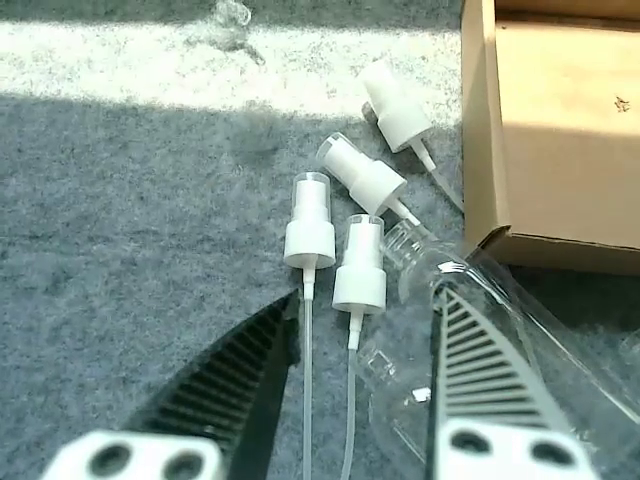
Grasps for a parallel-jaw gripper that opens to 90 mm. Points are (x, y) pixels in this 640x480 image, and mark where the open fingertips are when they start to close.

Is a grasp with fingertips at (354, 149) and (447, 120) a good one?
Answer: No

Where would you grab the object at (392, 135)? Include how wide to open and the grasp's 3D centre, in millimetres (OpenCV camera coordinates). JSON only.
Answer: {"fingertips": [[355, 130], [412, 95]], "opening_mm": 35, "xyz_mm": [33, -64, 228]}

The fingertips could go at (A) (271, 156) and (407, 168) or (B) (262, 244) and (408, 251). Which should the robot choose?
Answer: B

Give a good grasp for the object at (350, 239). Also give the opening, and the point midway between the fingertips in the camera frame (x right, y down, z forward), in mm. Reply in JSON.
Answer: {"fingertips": [[276, 314], [417, 185]], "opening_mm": 90, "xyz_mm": [14, 4, 207]}

